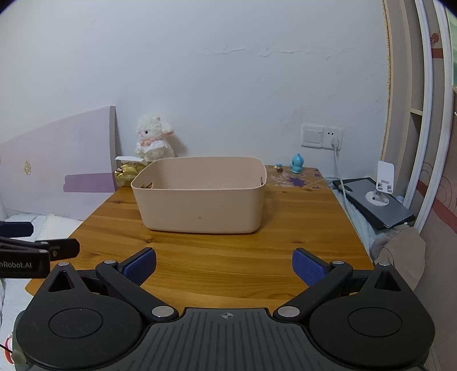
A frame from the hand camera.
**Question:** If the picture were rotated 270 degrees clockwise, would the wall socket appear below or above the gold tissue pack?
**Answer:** above

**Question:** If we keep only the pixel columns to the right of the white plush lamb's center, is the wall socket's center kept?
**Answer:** yes

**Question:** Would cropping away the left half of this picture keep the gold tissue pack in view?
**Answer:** no

